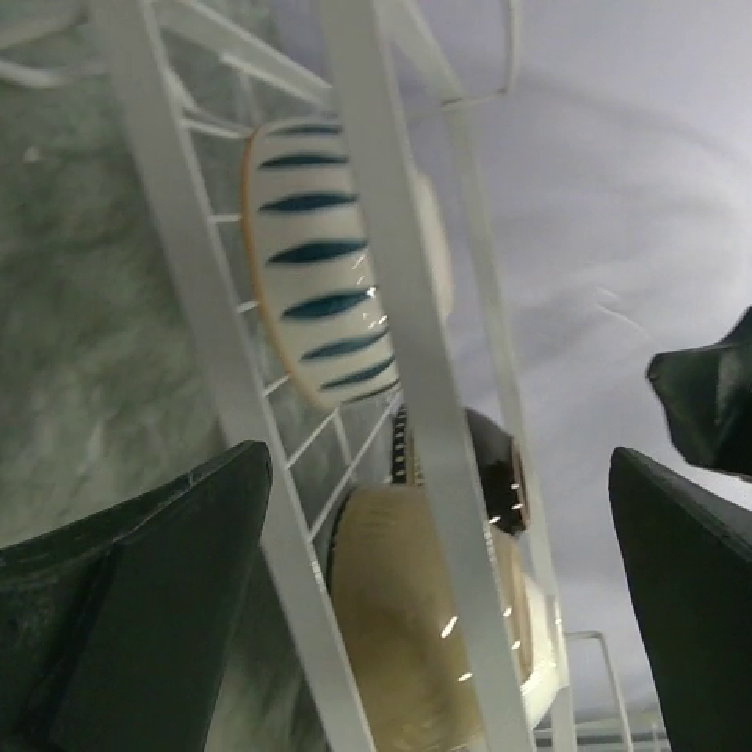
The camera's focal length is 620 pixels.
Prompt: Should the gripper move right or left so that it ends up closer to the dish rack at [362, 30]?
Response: left

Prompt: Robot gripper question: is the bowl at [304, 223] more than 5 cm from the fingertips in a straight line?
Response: yes

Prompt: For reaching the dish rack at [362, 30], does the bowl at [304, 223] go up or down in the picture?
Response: up

